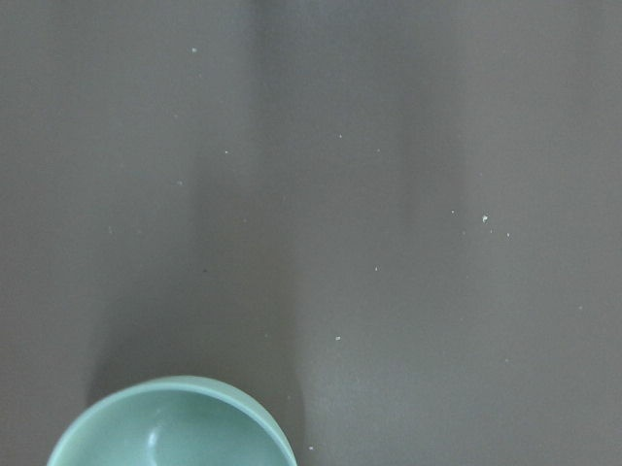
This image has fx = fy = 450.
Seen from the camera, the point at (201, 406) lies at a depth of 0.279m.
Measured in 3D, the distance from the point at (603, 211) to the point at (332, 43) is 0.193m.
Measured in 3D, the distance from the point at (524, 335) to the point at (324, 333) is 0.124m.
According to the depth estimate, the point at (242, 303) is 0.280m from the camera.
